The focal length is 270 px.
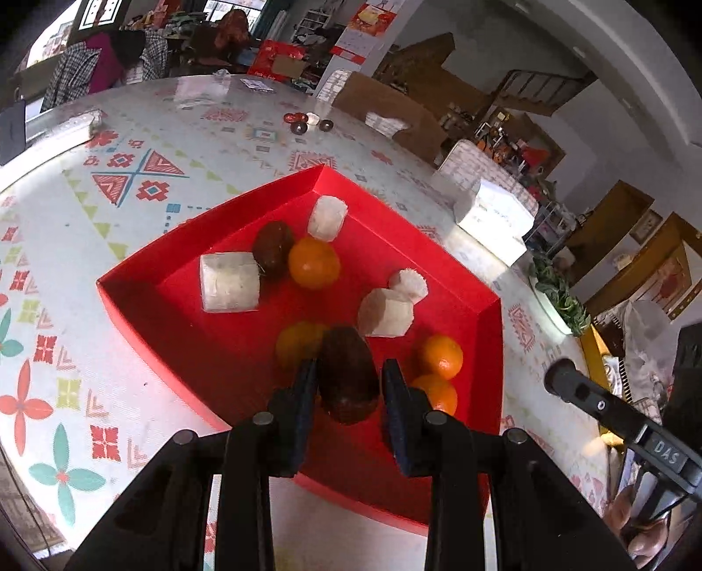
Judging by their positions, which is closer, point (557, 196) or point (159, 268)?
point (159, 268)

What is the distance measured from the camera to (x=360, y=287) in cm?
21.2

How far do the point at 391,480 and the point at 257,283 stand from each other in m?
0.133

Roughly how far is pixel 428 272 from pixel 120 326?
0.263m

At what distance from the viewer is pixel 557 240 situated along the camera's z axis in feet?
9.902

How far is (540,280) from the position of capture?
444 mm

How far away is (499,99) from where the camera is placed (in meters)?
2.988

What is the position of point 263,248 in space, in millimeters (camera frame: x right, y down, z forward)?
(-55, -30, 162)

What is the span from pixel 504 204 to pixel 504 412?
14.05 inches

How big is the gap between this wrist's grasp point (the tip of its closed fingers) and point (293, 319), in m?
0.053

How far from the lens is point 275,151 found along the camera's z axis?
0.300 meters

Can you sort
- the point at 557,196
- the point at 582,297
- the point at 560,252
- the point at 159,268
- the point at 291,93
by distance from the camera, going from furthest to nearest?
1. the point at 557,196
2. the point at 560,252
3. the point at 582,297
4. the point at 291,93
5. the point at 159,268

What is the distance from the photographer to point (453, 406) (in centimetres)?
14.4

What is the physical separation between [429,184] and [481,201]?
0.141 metres

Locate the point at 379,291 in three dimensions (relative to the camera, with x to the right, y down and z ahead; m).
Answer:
(0.019, -0.003, 0.176)

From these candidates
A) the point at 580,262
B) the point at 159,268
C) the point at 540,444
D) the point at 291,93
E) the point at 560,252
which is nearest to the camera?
the point at 159,268

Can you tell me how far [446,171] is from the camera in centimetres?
81.4

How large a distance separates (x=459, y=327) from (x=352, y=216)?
0.154 meters

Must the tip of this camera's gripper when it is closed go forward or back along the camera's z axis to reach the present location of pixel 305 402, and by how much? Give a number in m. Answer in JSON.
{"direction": "back", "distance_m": 0.042}

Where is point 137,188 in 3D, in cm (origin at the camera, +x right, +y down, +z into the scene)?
(-18.4, -9.3, 16.5)

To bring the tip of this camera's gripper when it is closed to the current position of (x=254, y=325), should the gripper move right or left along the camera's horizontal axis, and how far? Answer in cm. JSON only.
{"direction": "left", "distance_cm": 5.5}

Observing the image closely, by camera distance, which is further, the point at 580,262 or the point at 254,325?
the point at 580,262

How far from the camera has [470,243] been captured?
0.410m

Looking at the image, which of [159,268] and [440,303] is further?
[440,303]

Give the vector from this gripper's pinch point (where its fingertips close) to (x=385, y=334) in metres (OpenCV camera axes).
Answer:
(0.023, -0.010, 0.044)

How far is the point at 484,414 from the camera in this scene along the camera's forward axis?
16.6cm

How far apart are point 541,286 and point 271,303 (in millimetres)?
494
